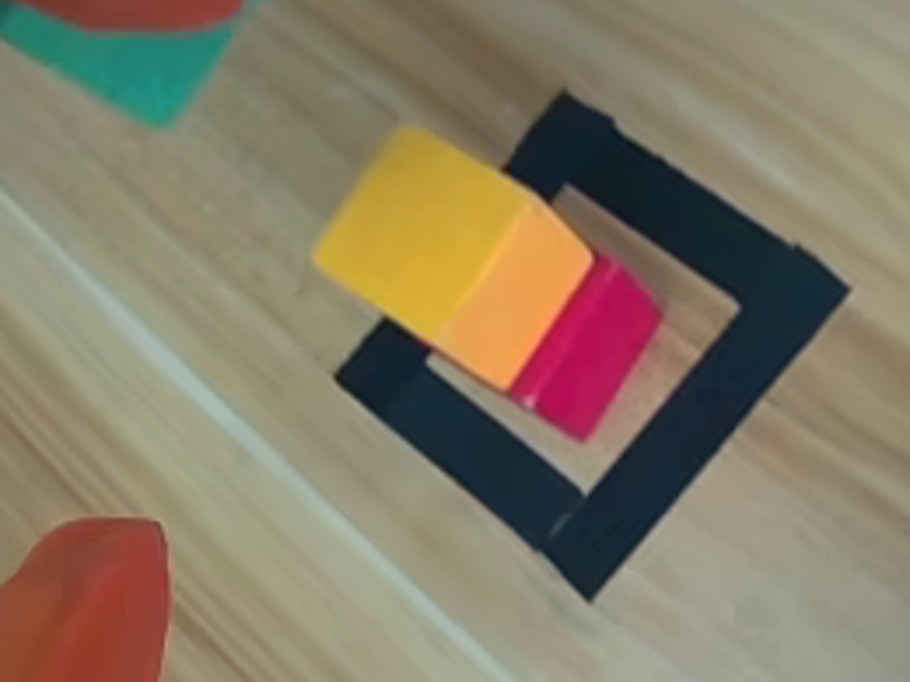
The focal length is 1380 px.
> If the wrist rolled 180 degrees so the camera is upside down, would the small matte yellow cube at (435, 239) show up to the right or left of the small matte red cube at (575, 372)?
right
> After a 180-degree roll of the camera about its lens axis, is the small matte red cube at (575, 372) pictured to the right or left of the small matte yellow cube at (435, 239)?
left
> If this photo were turned upside down, which would then appear higher in it: the small matte red cube at (575, 372) or the small matte yellow cube at (435, 239)?
the small matte red cube
